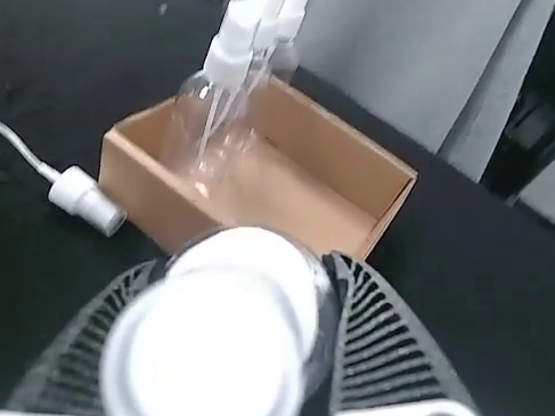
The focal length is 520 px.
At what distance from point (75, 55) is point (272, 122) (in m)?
0.164

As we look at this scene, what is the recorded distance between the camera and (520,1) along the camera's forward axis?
55.0cm

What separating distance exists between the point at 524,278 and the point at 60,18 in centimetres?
42.0

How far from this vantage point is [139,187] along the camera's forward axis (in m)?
0.288

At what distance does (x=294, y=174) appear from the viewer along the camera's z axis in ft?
1.263

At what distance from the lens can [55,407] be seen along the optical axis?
0.082 metres

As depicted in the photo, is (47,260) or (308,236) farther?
(308,236)

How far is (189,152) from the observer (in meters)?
0.319

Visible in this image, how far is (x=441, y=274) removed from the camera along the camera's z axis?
0.364 m

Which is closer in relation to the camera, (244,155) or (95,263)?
(95,263)

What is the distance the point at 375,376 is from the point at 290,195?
28.1 cm

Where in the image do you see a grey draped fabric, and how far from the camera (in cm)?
(423, 13), 58.6 cm

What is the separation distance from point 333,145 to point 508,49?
33.3 cm

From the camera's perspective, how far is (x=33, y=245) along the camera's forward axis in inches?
10.96

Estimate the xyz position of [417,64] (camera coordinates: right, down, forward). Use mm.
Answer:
(168, -172, 616)

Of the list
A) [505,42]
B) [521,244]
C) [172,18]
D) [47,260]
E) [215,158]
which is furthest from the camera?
[505,42]

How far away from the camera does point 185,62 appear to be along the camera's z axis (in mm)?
442

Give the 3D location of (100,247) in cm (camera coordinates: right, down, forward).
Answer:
(-9.9, 2.2, 29.1)
